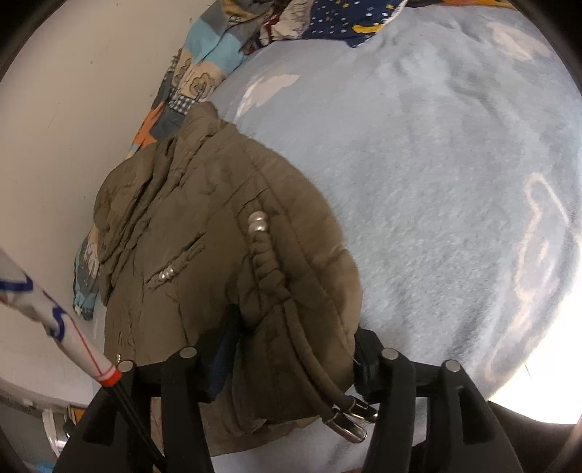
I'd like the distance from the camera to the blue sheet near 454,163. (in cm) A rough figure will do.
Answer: 10 cm
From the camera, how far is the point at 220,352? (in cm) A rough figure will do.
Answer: 8 cm
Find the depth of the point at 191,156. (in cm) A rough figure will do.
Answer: 30 cm
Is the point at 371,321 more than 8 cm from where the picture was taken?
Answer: yes
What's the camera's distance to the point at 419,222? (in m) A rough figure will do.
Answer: 0.11 m
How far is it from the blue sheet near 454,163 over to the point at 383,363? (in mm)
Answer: 119 mm
